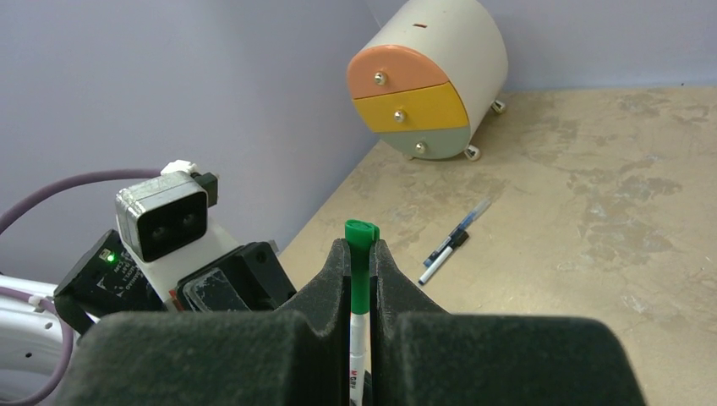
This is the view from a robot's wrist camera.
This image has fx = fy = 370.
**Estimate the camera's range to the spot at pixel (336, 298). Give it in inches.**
about 3.4 in

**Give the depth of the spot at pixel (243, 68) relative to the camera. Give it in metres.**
about 0.717 m

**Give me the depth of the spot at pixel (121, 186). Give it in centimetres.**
about 63.6 cm

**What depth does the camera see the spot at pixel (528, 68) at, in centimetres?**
about 68.8 cm

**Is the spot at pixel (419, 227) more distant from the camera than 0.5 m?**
yes

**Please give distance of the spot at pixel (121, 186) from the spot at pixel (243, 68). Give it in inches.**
about 12.4 in

